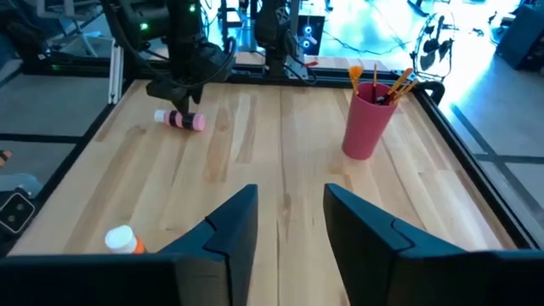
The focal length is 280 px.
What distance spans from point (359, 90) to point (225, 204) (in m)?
0.456

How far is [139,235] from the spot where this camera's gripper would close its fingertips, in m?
0.364

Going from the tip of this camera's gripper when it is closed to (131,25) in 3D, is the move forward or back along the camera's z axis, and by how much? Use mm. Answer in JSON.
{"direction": "forward", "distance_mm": 259}

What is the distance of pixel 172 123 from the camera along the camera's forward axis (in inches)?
22.05

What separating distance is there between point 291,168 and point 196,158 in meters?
0.175

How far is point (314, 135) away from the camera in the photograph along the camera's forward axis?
579 millimetres

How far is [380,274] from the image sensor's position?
67 millimetres

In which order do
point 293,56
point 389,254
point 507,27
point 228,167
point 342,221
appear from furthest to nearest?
point 507,27 → point 293,56 → point 228,167 → point 342,221 → point 389,254

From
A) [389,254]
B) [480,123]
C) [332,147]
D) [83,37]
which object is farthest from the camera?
[83,37]

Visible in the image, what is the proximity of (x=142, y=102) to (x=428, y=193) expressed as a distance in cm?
62.1

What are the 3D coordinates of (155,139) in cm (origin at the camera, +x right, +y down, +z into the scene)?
(-22.7, -2.1, 54.4)

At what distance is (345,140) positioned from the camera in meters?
0.531

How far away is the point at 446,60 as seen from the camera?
258.4 centimetres

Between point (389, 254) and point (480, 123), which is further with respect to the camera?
point (480, 123)

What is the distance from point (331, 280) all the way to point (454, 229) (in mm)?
221

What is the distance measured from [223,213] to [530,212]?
2068mm

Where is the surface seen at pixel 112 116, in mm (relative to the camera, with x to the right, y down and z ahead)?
(-340, -74, 594)

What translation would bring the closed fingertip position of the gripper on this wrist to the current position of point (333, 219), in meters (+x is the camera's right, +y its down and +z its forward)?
(0.012, 0.006, -0.012)

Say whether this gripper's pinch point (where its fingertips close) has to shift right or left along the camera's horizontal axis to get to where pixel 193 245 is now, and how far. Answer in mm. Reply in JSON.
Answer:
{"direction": "left", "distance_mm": 28}

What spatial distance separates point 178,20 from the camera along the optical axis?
1.359ft

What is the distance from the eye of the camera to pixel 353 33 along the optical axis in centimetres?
330.9

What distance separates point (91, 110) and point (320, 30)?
1864mm

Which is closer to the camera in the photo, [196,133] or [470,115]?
[196,133]

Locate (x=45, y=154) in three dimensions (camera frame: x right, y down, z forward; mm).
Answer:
(-1356, 23, 1652)

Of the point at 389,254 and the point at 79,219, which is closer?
the point at 389,254

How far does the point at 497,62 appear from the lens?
299.2 centimetres

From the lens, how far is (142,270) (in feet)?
0.111
